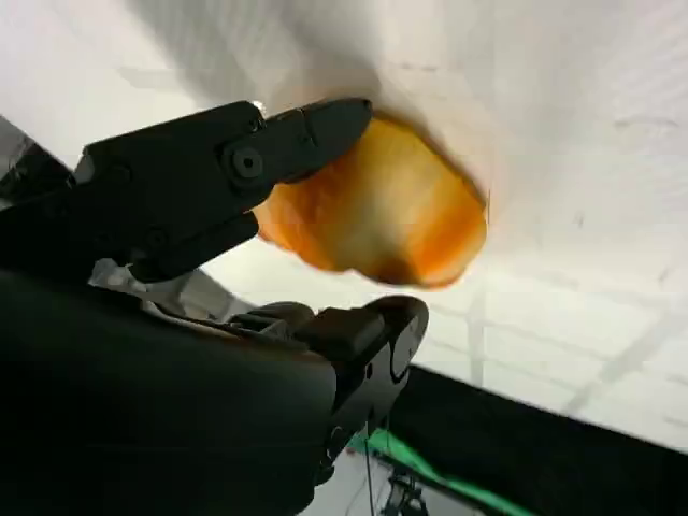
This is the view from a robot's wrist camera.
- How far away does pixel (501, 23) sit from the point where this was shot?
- ~98 mm
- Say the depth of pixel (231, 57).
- ~151 mm
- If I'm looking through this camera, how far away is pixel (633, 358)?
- ~234 mm
